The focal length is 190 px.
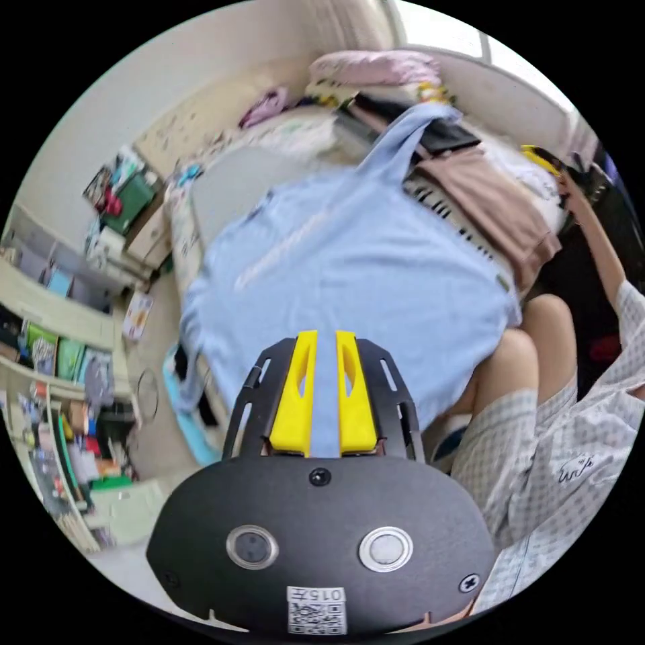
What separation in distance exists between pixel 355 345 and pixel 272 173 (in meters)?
0.72

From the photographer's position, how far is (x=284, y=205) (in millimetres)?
427

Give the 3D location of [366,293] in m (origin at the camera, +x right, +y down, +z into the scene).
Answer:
(0.071, -0.059, 0.315)

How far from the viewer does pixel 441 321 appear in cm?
27.2

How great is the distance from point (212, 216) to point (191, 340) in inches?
17.72

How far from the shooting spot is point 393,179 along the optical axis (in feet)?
1.09

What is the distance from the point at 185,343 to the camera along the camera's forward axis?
0.46 meters

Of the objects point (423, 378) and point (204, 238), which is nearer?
point (423, 378)

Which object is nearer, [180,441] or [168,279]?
[180,441]

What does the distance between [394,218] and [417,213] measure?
0.190 ft

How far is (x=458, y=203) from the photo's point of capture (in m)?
0.30

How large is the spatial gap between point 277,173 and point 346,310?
1.898 ft

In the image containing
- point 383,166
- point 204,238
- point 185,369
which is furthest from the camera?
point 185,369

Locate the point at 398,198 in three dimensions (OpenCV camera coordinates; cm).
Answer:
(16.9, -30.1, 35.7)

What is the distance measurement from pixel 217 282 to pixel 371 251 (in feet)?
1.20

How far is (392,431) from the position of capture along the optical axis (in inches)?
2.47

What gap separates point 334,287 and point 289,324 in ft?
0.34

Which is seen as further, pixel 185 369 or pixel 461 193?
pixel 185 369

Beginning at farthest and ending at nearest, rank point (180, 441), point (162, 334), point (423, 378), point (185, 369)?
1. point (162, 334)
2. point (180, 441)
3. point (185, 369)
4. point (423, 378)

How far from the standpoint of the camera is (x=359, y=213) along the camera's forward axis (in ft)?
1.19

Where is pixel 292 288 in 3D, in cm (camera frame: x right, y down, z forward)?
(-6.2, -7.6, 35.3)

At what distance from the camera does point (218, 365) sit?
13.83 inches

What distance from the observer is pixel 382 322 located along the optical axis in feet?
0.97
